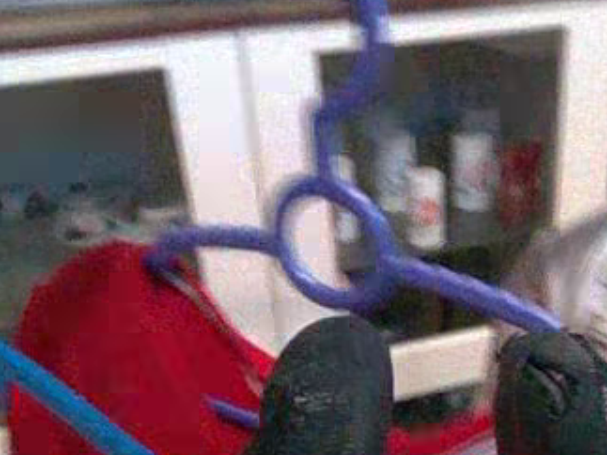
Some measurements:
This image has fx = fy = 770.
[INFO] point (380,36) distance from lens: 20.4 cm.
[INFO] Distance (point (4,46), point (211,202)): 50.5 cm.
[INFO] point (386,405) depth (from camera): 7.9 cm.
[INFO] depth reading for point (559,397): 7.5 cm.
